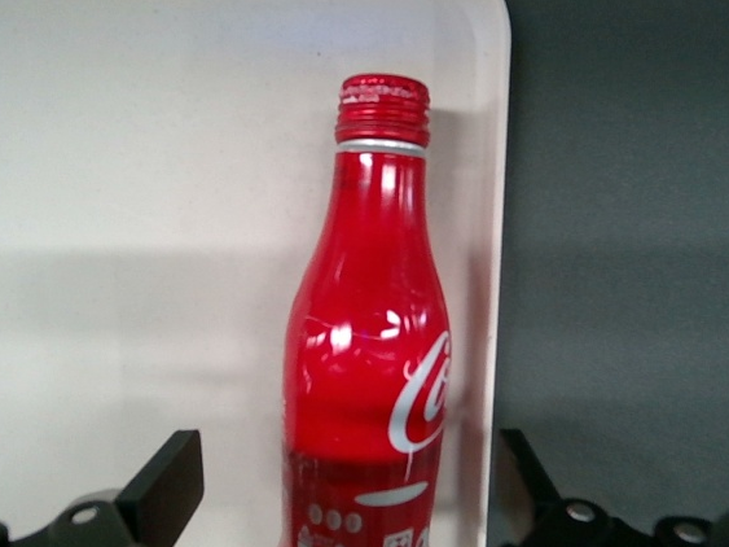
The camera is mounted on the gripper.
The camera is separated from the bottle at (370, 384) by 5.4 inches.
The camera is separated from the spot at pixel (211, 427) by 7.9 inches.
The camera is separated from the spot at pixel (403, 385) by 5.4 inches.
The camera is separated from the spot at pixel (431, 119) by 7.2 inches.
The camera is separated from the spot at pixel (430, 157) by 7.2 inches.
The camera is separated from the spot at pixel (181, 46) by 7.3 inches.
